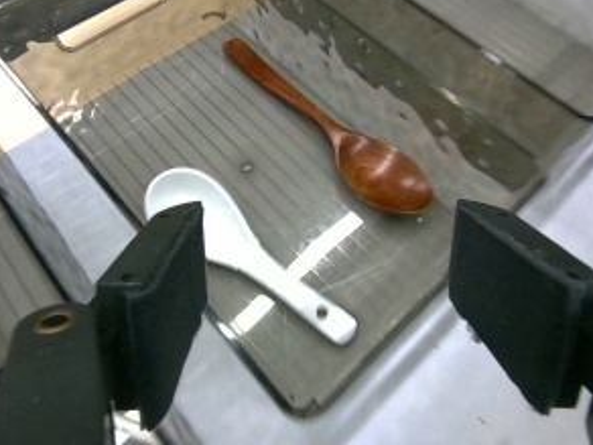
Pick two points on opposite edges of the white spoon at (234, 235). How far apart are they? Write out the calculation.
Actual span ≈ 13.2 cm
Opposite edges: (155, 180), (356, 321)
Span in the image = √((356 − 155)² + (321 − 180)²) = 246 px
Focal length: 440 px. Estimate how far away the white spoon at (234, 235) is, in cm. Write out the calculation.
Depth = focal length × actual span / span in the image = 440 × 13.2 / 246 = 23.6 cm
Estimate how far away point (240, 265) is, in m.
0.238
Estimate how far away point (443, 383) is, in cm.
22.6
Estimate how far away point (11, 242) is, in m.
0.252
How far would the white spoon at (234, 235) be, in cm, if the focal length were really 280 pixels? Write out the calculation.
Depth = focal length × actual span / span in the image = 280 × 13.2 / 246 = 15.0 cm
